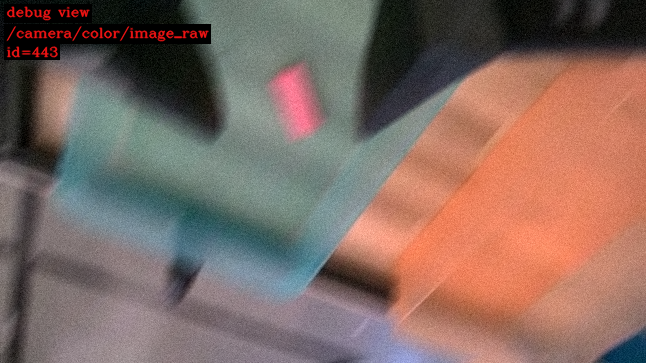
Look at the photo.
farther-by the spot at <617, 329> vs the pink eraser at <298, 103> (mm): 49
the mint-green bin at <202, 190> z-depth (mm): 288
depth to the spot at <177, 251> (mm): 247
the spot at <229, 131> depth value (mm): 262
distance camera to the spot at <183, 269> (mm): 298
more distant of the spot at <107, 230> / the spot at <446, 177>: spot at <446, 177>
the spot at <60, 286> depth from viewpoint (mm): 1583
